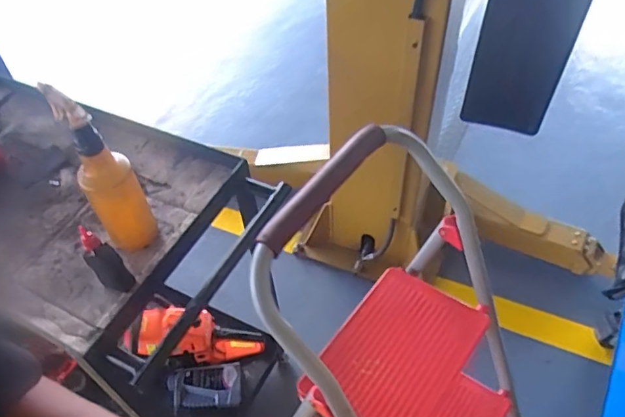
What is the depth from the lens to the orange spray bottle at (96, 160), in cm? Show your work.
Opposite edges: (53, 86), (136, 251)
Physical size across the view ~ 28.5 cm
Apparent size = sqrt((136 - 53)**2 + (251 - 86)**2) = 185 px
Focal length ~ 520 px
Distance = focal length * physical size / apparent size = 520 * 28.5 / 185 = 80.1 cm
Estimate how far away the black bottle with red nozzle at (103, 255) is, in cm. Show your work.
Opposite edges: (78, 226), (128, 292)
Physical size across the view ~ 13.2 cm
Apparent size = sqrt((128 - 78)**2 + (292 - 226)**2) = 83 px
Distance = focal length * physical size / apparent size = 520 * 13.2 / 83 = 82.7 cm
